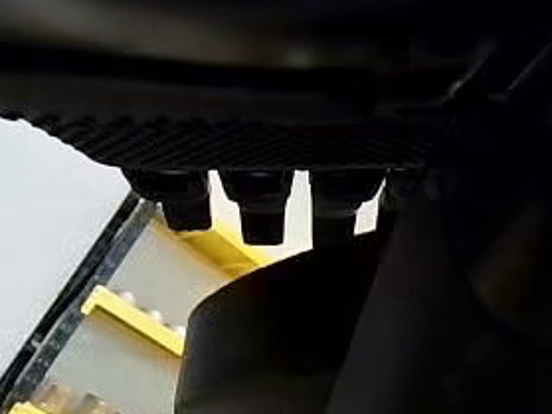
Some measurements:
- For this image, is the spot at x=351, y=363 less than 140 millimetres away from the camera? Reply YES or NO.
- YES
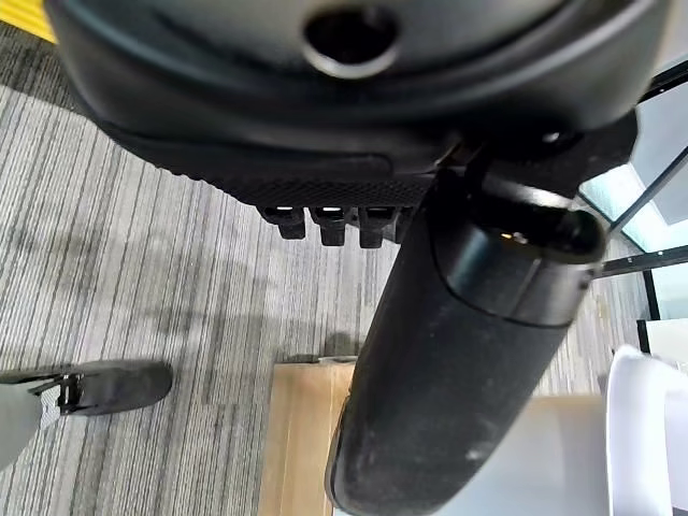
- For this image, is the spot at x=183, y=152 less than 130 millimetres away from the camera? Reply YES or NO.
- YES
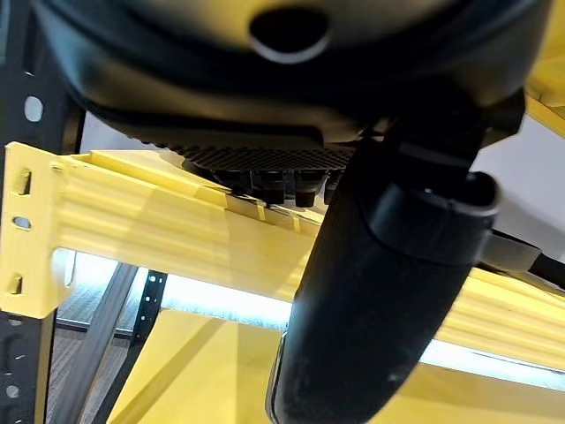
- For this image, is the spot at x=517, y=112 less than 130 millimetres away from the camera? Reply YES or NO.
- YES
